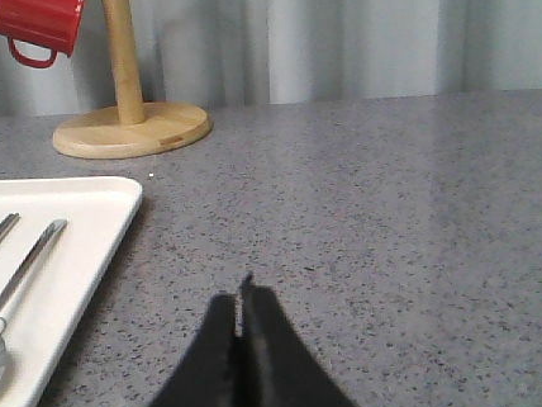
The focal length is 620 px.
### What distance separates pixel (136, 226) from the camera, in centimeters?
roughly 40.5 cm

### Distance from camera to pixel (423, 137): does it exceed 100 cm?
no

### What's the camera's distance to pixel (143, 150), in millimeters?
roughly 529 mm

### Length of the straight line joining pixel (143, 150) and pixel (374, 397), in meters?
roughly 0.336 m

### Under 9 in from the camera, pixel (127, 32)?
no

